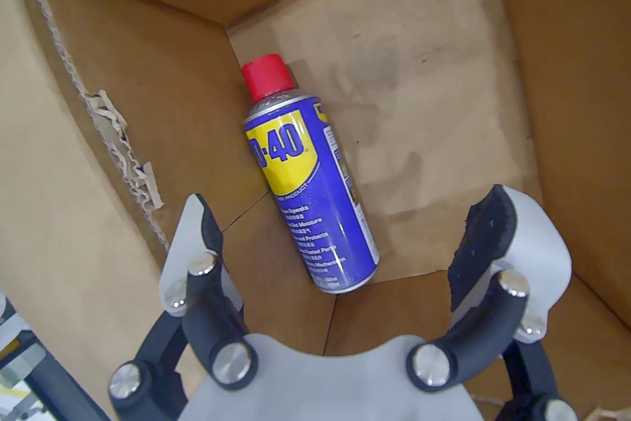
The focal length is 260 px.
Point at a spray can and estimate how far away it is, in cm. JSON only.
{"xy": [290, 134], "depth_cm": 18.3}
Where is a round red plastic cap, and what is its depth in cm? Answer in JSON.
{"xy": [265, 74], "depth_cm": 18.9}
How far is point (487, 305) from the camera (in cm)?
6.6
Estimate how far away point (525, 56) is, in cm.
18.3
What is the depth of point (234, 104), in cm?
20.7
